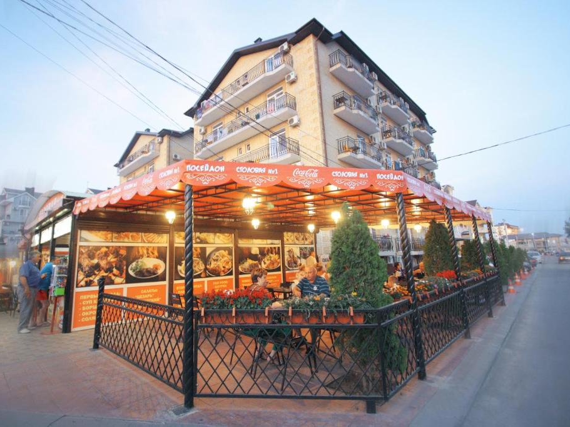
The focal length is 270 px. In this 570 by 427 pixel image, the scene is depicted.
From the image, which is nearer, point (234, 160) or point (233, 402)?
point (233, 402)

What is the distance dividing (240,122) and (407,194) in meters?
16.1

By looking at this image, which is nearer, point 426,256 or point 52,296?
point 52,296

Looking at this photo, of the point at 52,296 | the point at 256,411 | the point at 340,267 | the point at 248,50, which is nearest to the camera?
the point at 256,411

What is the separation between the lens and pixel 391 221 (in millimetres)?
12724

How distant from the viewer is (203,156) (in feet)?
75.0

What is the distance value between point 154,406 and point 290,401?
1.75 metres

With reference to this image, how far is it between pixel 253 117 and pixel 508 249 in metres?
19.5

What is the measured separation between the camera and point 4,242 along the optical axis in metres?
14.5

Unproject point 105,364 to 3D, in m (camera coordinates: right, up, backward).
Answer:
(-3.31, -2.79, -4.81)

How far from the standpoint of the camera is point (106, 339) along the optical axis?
5.64 meters

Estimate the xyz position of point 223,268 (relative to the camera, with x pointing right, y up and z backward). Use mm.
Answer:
(-2508, -2230, -10758)

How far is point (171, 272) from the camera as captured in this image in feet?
29.7

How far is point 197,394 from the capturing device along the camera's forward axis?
3385 mm

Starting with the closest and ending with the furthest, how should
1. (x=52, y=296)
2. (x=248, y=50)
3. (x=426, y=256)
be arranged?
(x=52, y=296), (x=426, y=256), (x=248, y=50)

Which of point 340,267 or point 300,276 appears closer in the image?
point 340,267

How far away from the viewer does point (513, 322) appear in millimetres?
7524

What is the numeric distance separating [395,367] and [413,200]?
5.15m

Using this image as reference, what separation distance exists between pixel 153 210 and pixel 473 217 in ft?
36.3

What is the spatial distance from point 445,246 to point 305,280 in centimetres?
604

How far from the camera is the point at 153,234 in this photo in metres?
8.84

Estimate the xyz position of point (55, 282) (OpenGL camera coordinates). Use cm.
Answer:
(-633, -191, -715)

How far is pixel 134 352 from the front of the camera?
5.55m
